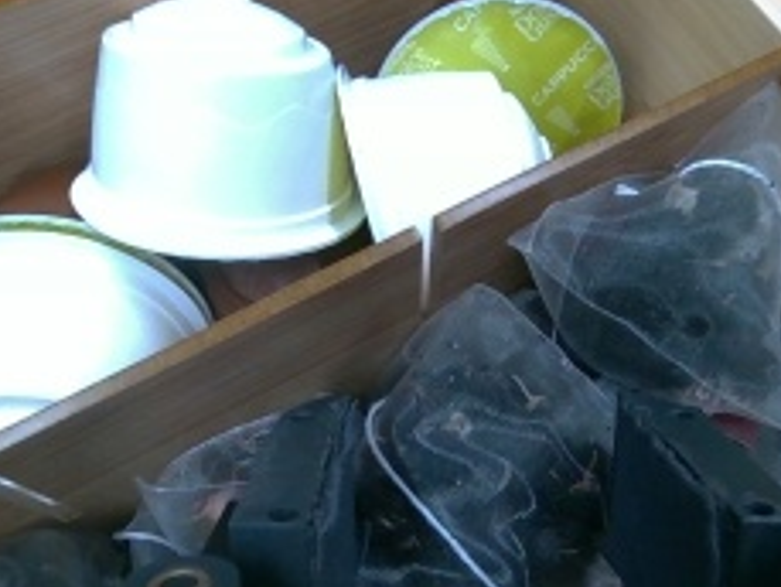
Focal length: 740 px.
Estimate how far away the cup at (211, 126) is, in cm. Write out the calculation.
Actual size ≈ 4.1 cm
Endpoints: (93, 126), (339, 126)
Size in the image = 339 - 93 = 246 px
Distance = focal length × actual size / size in the image = 740 × 4.1 / 246 = 12.3 cm
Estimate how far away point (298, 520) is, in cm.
6.9
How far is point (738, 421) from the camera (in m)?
0.111
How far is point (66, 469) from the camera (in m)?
0.105
